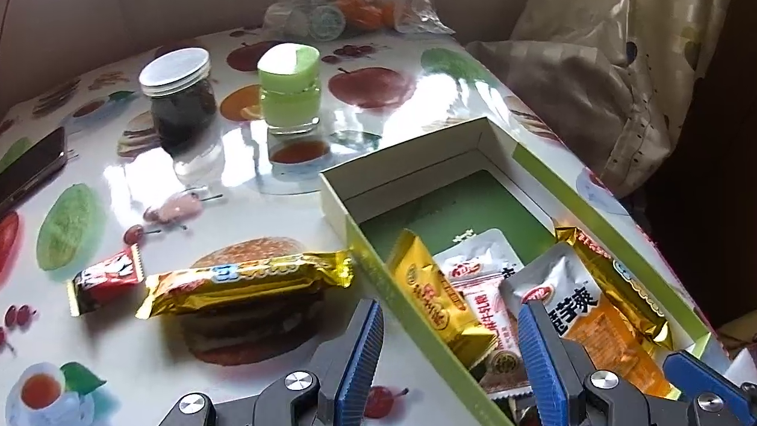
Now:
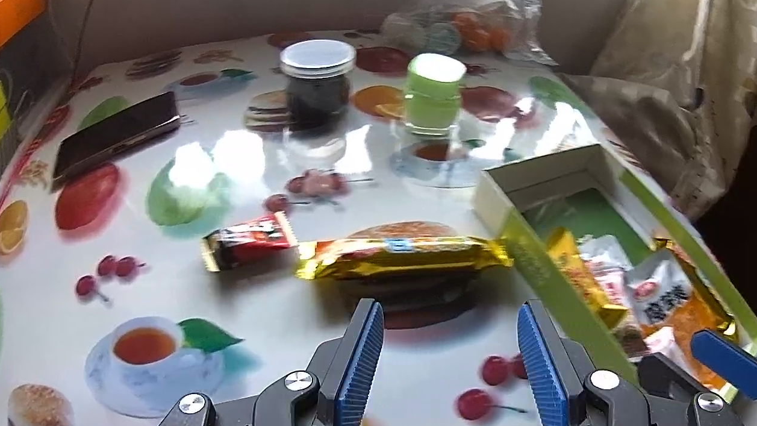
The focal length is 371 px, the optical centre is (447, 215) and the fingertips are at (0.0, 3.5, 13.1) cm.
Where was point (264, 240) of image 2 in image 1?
[116, 278]
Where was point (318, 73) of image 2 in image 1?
[169, 88]
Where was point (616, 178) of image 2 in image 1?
[509, 155]
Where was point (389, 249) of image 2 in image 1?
[215, 278]
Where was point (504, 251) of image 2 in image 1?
[347, 267]
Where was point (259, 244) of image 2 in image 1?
[112, 283]
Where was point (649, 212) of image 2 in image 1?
[551, 194]
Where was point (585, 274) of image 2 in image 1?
[440, 291]
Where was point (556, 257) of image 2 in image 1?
[404, 271]
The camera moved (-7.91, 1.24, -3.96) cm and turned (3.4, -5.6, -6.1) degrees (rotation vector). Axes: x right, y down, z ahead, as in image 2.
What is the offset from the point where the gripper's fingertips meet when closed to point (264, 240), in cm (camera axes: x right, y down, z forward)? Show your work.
Match in image 1: (116, 278)
Lens distortion: too large to triangulate
Estimated depth ≈ 22.0 cm
Right of the camera ≈ -11.9 cm
Down from the camera ≈ 1.6 cm
From the fingertips = (right, down, depth) - fingertips = (-11.9, 1.6, 22.0) - (0.0, 3.5, 13.1) = (-11.9, -1.9, 8.9) cm
Between the fingers? no
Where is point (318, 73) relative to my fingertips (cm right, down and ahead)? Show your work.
Match in image 1: (169, 88)
Lens distortion: too large to triangulate
Estimated depth ≈ 29.4 cm
Right of the camera ≈ -11.2 cm
Down from the camera ≈ -12.5 cm
From the fingertips = (right, down, depth) - fingertips = (-11.2, -12.5, 29.4) - (0.0, 3.5, 13.1) = (-11.2, -16.0, 16.3) cm
Between the fingers? no
